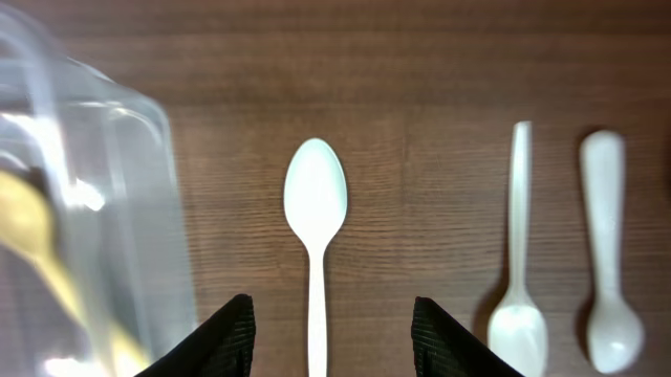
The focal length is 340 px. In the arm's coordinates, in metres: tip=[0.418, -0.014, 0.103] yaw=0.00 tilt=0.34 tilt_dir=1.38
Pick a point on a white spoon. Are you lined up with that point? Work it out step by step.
White spoon: at (316, 186)
Spot straight below the gripper: (320, 228)
Offset right in the image ≈ -0.003 m
Offset up in the image ≈ 0.025 m
Image right, in the arm's axes = (cos(yaw), sin(yaw)) = (cos(0.00), sin(0.00)) = (1.000, 0.000)
Image up, in the arm's axes = (-sin(yaw), cos(yaw)) = (0.000, 1.000)
Move = offset right × image right + offset up × image up = -0.003 × (1.000, 0.000) + 0.025 × (0.000, 1.000) = (-0.003, 0.025) m
Goal = tip + move = (0.418, -0.014) + (-0.003, 0.025) = (0.415, 0.011) m
Distance to move = √((-0.003)² + 0.025²) = 0.025 m
Lined up (within 0.02 m)? 0.025 ≥ 0.02, so no
